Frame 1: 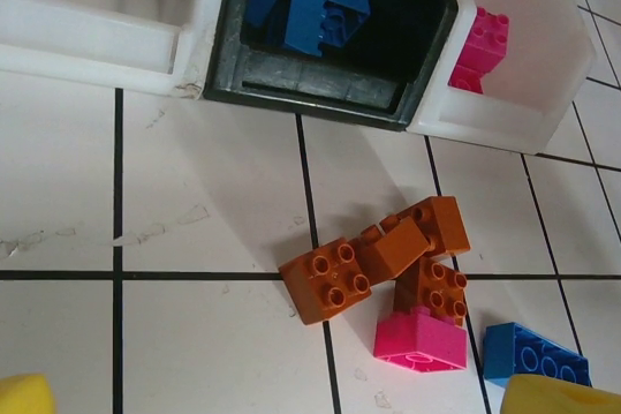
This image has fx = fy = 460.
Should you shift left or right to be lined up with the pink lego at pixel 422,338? Right
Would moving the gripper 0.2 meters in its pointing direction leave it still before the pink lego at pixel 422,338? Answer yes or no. No
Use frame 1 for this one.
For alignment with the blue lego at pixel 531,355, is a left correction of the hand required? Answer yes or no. No
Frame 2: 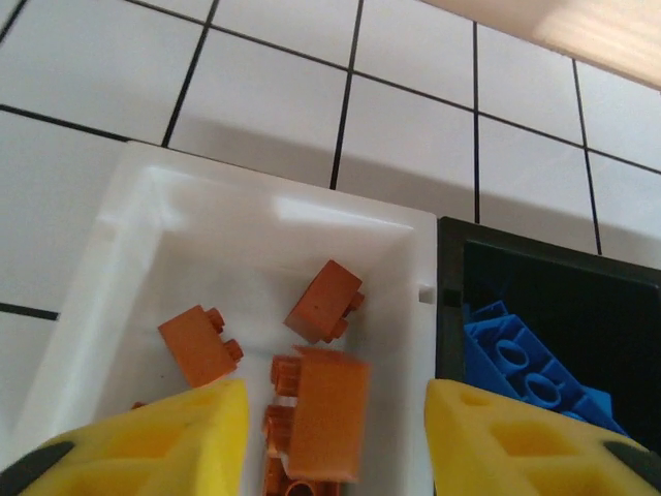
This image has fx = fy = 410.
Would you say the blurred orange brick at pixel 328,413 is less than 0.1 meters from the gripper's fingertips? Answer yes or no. Yes
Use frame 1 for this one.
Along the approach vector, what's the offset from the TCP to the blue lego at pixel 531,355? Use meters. Roughly 0.131 meters
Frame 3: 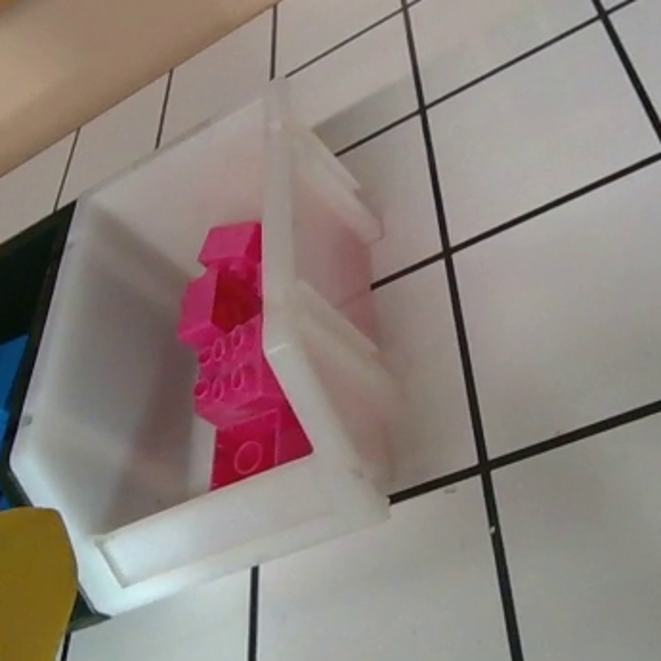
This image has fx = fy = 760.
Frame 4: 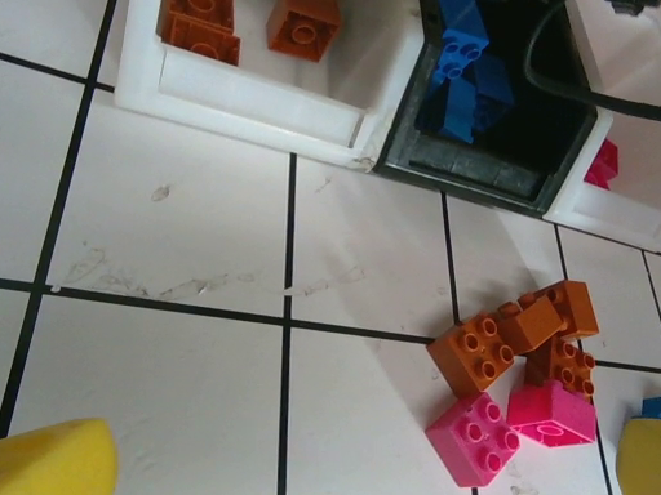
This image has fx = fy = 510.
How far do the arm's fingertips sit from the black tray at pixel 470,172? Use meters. Roughly 0.213 meters
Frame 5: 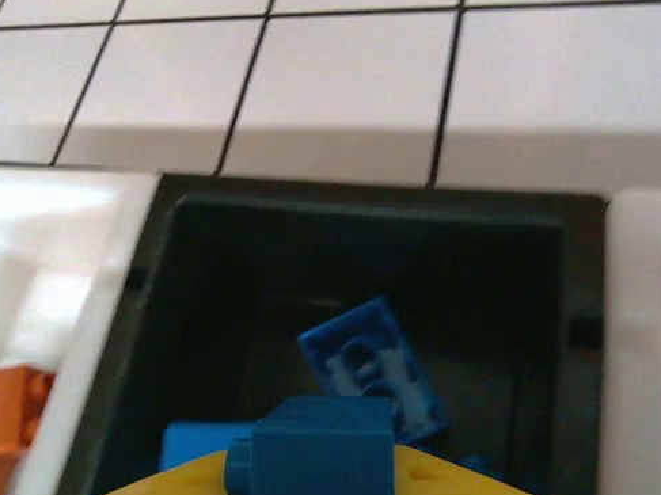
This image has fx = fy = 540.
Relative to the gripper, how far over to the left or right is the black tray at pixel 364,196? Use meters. Right 0.015 meters
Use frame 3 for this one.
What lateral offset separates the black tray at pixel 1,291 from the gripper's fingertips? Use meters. Left 0.216 meters
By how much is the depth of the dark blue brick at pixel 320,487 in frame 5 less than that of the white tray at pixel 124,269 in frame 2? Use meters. 0.070 meters
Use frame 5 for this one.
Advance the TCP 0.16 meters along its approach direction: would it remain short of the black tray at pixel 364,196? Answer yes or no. No
